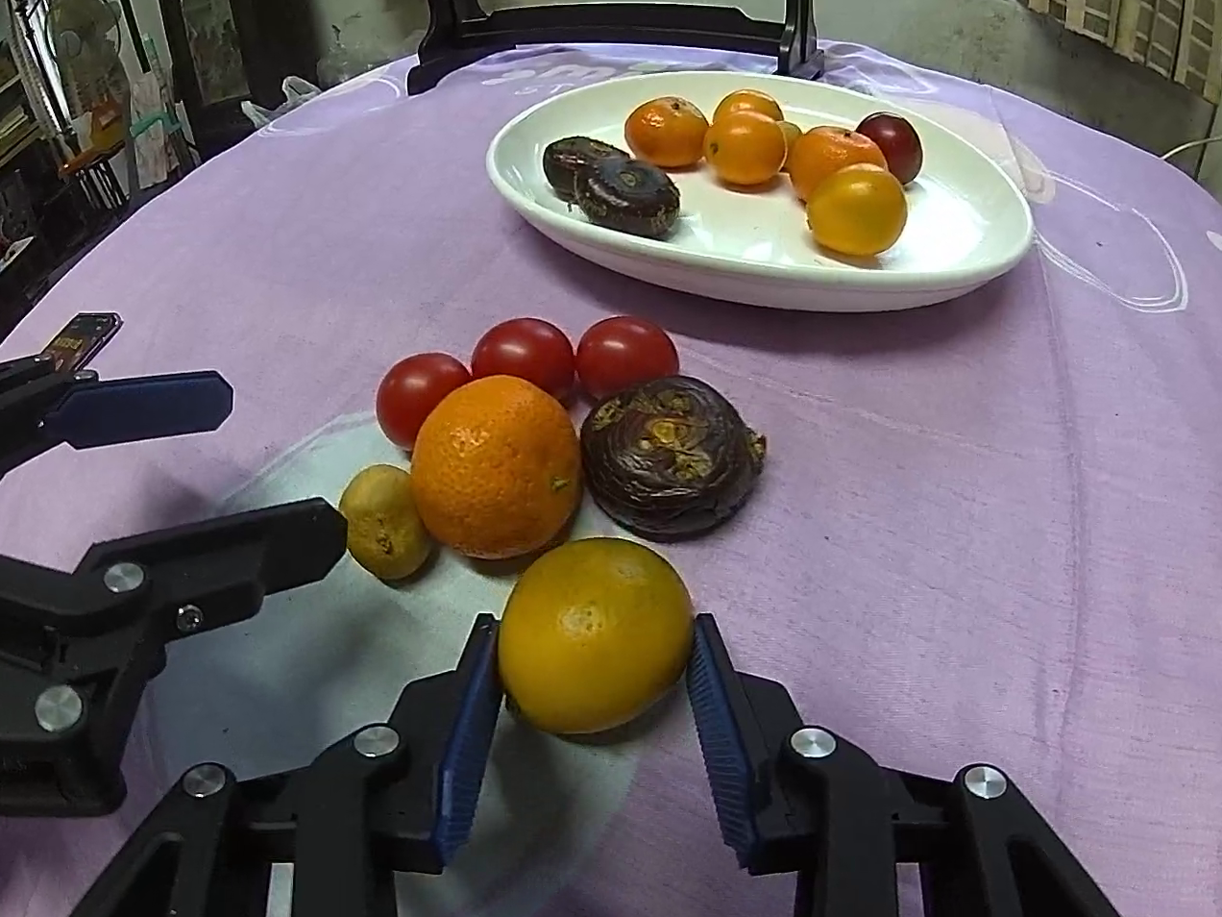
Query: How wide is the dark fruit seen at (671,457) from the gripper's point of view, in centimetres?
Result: ~4.3 centimetres
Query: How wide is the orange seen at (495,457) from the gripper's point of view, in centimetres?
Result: ~4.0 centimetres
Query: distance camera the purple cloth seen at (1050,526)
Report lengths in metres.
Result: ~0.138 metres
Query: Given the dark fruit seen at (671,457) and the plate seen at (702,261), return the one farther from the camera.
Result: the plate
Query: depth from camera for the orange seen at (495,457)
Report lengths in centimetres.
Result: ~12.8 centimetres
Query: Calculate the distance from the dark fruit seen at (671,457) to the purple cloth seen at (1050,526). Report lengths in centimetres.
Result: ~11.9 centimetres
